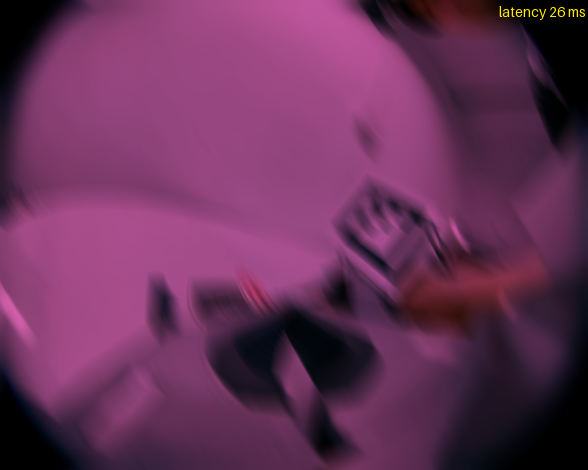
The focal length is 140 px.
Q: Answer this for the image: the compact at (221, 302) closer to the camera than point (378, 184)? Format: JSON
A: {"answer": false}
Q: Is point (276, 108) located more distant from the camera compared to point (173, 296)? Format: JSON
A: {"answer": true}
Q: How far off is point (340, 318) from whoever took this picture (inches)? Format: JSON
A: {"answer_in": 2.9}
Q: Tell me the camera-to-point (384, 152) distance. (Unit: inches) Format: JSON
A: {"answer_in": 20.6}
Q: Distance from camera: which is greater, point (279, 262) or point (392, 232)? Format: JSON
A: {"answer": "point (279, 262)"}
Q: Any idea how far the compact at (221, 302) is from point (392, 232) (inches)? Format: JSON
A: {"answer_in": 7.0}
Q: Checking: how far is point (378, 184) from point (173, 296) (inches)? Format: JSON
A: {"answer_in": 9.6}
